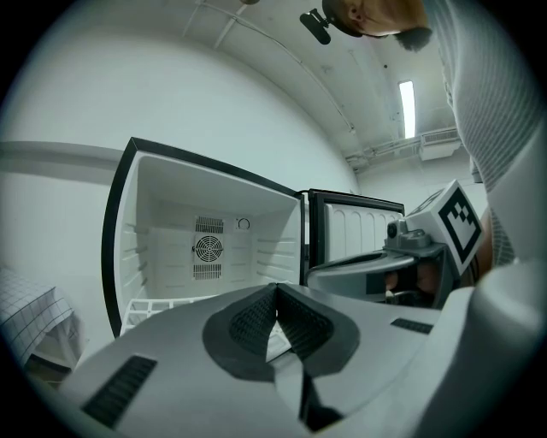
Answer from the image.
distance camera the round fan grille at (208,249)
14.7 in
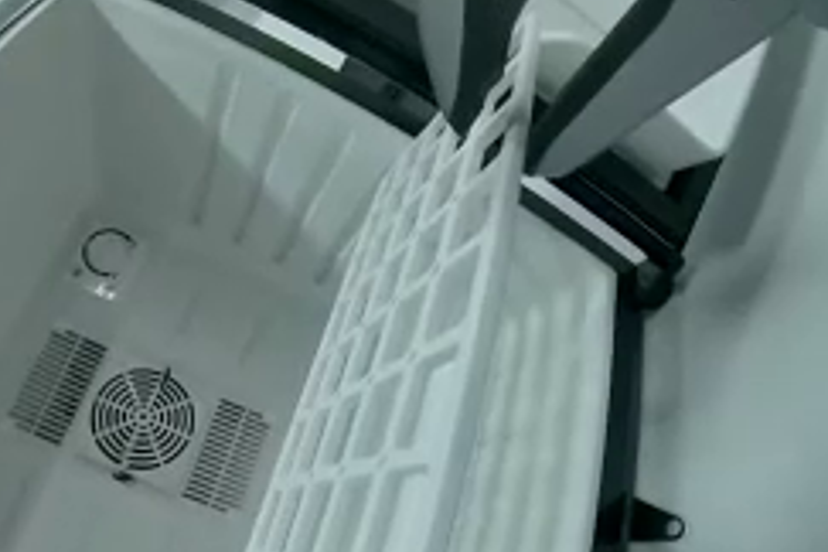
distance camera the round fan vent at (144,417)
15.1 in
